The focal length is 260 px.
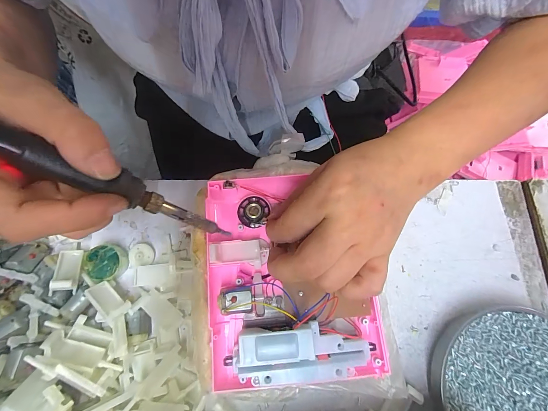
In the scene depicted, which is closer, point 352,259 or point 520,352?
point 352,259

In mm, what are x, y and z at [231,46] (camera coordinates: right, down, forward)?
(-33, -122, 200)

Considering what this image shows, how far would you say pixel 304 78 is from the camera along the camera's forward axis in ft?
0.753

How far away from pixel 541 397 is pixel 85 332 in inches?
14.80

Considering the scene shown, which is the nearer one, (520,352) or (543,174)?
(520,352)

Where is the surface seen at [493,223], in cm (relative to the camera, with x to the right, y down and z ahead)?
(22.8, 1.9, 27.1)

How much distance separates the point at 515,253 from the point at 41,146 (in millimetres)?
388

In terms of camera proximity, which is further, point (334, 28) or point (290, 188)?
point (290, 188)

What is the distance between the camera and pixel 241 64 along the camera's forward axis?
21.2 centimetres

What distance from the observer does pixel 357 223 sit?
0.530 feet

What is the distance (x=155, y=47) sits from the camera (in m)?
0.204

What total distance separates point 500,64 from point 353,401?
300 millimetres

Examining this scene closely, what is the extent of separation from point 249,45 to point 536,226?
0.327 metres

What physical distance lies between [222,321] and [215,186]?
0.112m

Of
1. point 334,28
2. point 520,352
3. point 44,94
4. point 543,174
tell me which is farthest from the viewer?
point 543,174

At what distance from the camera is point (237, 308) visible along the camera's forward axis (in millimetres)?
198

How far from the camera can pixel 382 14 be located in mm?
196

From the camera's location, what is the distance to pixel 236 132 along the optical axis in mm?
271

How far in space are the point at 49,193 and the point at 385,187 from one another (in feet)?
0.643

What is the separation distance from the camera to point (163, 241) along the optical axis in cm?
25.7

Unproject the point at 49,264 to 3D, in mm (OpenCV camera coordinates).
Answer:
(-200, 53, 233)

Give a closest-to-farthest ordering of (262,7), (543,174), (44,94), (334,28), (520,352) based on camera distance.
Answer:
(44,94)
(262,7)
(334,28)
(520,352)
(543,174)

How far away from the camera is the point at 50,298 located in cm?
21.8
